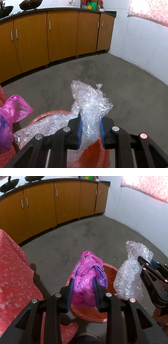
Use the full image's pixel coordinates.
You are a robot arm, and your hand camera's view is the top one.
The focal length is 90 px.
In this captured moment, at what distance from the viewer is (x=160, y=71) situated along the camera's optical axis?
3.380 ft

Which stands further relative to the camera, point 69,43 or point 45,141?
point 69,43

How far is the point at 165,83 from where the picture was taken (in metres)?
1.02

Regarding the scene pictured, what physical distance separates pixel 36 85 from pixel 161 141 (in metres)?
1.24

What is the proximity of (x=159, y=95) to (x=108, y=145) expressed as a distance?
1151 mm

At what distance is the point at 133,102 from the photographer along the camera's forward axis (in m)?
0.74

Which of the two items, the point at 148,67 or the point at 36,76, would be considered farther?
the point at 148,67

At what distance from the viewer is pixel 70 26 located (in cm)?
101.2

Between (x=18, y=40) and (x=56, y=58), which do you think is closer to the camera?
(x=18, y=40)

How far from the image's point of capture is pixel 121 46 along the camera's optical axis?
1.46 metres

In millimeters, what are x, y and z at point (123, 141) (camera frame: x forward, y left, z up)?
(57, -30, -45)

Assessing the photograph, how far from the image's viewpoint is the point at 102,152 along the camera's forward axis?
0.21 metres

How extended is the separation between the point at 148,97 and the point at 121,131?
96.2 centimetres

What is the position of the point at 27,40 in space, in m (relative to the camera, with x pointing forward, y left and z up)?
(0.800, 0.621, 0.480)

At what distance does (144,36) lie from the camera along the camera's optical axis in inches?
41.74

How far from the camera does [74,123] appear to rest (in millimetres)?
87

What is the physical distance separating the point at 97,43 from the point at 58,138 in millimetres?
1575
